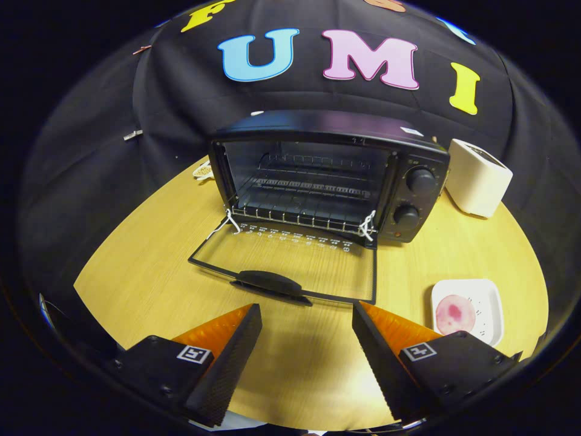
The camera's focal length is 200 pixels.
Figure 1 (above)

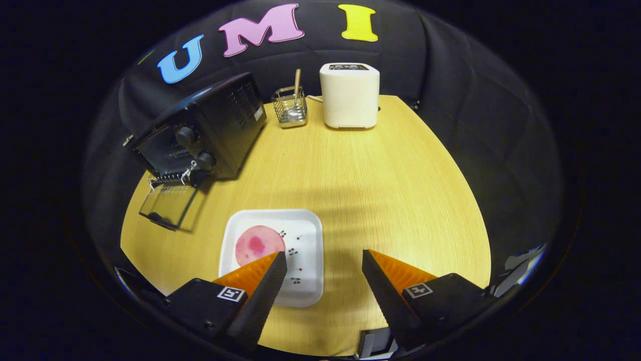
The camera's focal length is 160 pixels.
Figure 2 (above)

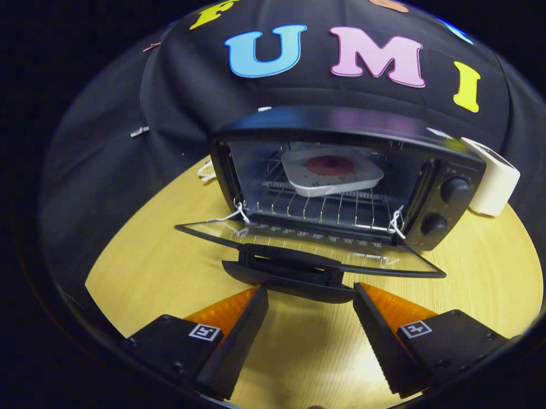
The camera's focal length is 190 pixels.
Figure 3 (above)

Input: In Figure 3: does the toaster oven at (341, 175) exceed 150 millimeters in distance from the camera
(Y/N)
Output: Y
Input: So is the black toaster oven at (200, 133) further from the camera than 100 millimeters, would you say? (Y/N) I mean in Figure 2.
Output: Y
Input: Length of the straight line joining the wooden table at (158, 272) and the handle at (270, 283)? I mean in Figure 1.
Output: 240 millimeters
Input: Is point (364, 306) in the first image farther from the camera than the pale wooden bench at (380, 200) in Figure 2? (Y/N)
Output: N
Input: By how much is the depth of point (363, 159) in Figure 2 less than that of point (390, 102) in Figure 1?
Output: 242 millimeters
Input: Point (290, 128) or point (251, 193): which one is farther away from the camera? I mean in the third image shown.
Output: Point (251, 193)
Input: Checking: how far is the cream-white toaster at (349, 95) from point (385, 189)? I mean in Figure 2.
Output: 220 millimeters
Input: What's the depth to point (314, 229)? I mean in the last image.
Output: 245 millimeters
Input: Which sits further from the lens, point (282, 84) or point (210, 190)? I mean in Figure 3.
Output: Point (282, 84)
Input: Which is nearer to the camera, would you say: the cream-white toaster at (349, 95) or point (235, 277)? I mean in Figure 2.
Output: Point (235, 277)
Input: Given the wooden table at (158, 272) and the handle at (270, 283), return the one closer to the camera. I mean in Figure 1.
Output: The handle
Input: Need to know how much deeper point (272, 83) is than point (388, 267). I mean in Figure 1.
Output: 301 millimeters
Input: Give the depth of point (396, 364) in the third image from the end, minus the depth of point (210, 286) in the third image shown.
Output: -182 millimeters
